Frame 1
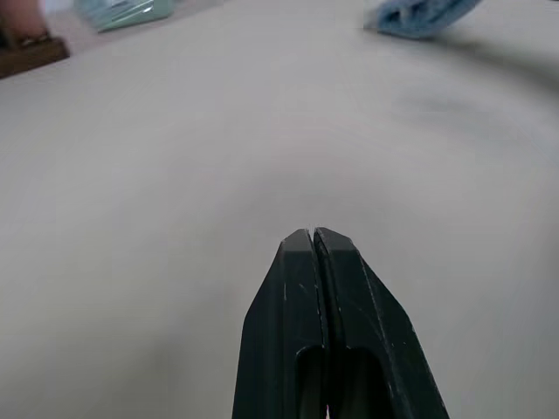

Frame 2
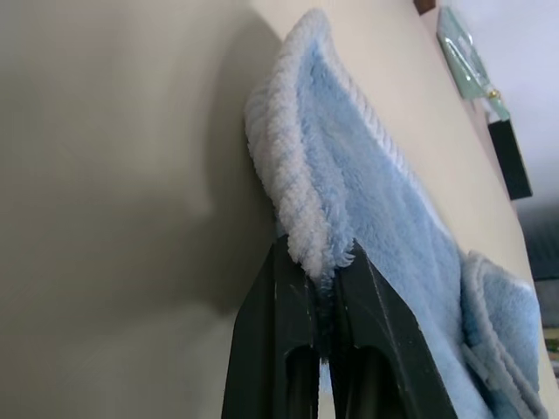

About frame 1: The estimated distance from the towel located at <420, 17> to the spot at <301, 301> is 435 mm.
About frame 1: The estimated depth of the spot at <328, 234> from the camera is 85 mm.
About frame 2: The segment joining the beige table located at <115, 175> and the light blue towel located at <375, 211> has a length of 93 mm.
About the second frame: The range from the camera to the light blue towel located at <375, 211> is 134 mm.
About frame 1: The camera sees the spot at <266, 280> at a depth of 73 mm.
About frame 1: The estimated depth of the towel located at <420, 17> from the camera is 391 mm.
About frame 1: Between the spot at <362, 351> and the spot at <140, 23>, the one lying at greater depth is the spot at <140, 23>.
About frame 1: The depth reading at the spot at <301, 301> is 65 mm.
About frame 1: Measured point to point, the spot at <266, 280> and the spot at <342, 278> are 16 mm apart.
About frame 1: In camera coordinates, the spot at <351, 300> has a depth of 65 mm.
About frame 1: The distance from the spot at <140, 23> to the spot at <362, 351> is 587 mm.
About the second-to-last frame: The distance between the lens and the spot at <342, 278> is 70 mm.
